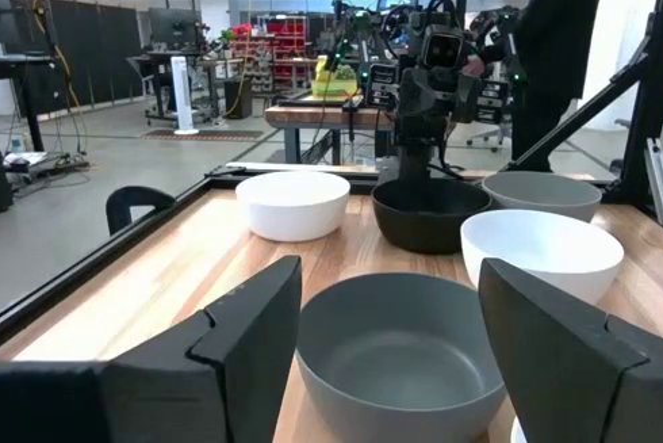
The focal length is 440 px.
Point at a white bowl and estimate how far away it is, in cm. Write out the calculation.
Location: (299, 217)
Edge pixels: (246, 207), (345, 207)
Apparent span = 345 - 246 = 99 px
True span ≈ 13.0 cm
Depth = focal length × true span / apparent span = 440 × 13.0 / 99 = 57.8 cm
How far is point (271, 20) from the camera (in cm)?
464.4
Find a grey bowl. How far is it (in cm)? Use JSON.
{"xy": [537, 191], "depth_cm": 67.6}
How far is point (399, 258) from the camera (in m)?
0.539
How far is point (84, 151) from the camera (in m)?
4.390
